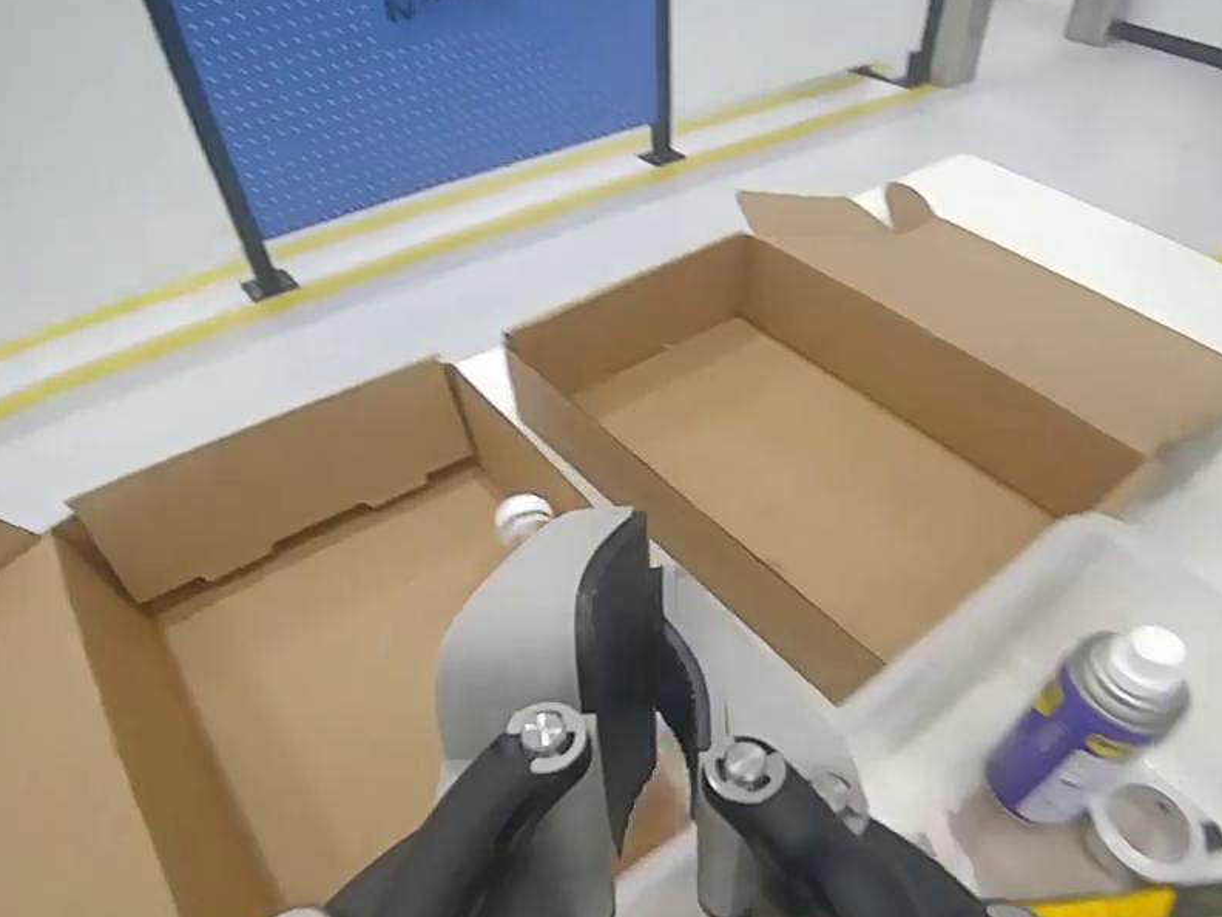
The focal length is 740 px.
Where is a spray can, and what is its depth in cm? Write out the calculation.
Location: (1116, 697)
Opposite edges: (1049, 680), (1132, 763)
Span in pixels = √((1132 - 1049)² + (763 - 680)²) = 117 px
Real span ≈ 4.1 cm
Distance from the camera = focal length · real span / span in pixels = 740 · 4.1 / 117 = 25.9 cm
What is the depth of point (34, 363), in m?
1.936
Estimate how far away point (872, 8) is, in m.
2.921
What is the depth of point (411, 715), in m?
0.360
